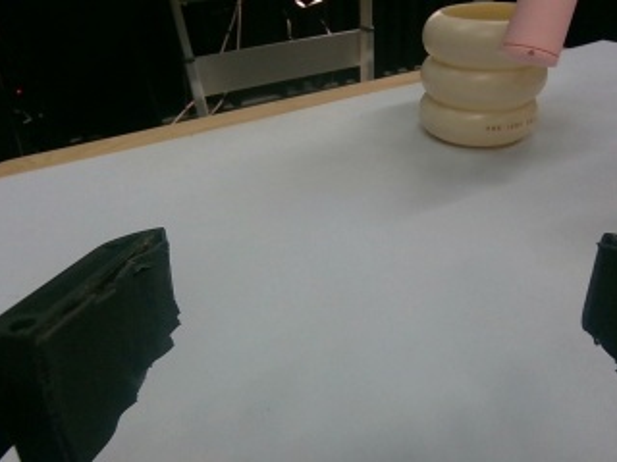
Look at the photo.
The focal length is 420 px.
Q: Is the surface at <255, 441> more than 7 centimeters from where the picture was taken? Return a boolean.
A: true
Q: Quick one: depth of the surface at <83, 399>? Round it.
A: Roughly 6 centimeters.
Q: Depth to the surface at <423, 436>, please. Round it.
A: 16 centimeters or so.
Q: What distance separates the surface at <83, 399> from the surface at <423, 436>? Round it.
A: Somewhere around 13 centimeters.
